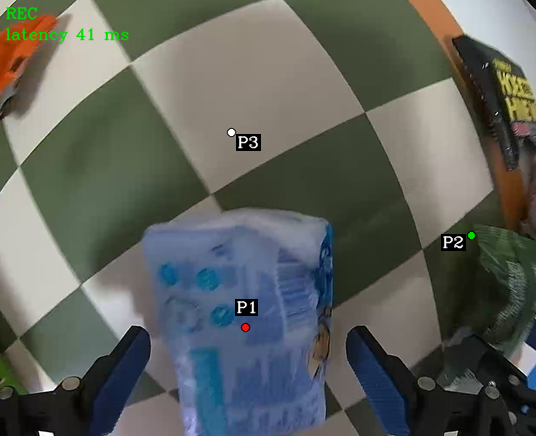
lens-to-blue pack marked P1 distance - 9 centimeters
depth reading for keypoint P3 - 10 centimeters
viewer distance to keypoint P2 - 12 centimeters
